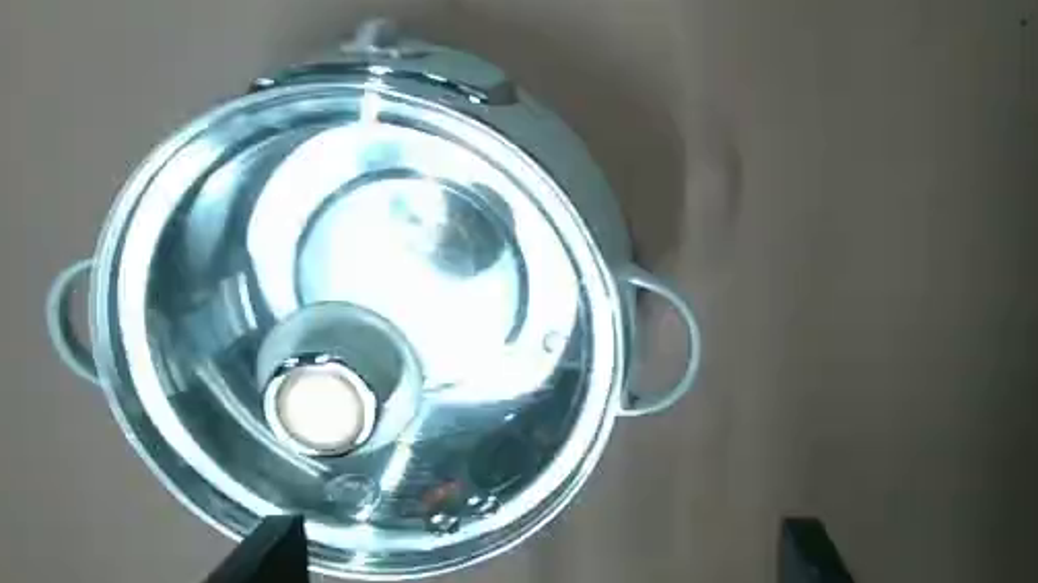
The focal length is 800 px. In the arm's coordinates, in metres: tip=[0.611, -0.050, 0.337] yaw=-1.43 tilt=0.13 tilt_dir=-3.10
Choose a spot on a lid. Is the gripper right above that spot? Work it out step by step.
Lid: at (361, 332)
Spot straight below the gripper: (585, 266)
Offset right in the picture ~ -0.090 m
Offset up in the picture ~ -0.017 m
Picture right, in the arm's axes = (cos(yaw), sin(yaw)) = (cos(-1.43), sin(-1.43)) = (0.140, -0.990)
Picture up, in the arm's axes = (-sin(yaw), cos(yaw)) = (0.990, 0.140)
Move = offset right * picture right + offset up * picture up = -0.090 * (0.140, -0.990) + (-0.017) * (0.990, 0.140) = (-0.029, 0.087) m
Goal = tip + move = (0.611, -0.050) + (-0.029, 0.087) = (0.582, 0.037) m
Distance to move = sqrt((-0.029)**2 + 0.087**2) = 0.092 m
Lined up (within 0.02 m)? 0.092 >= 0.02, so no
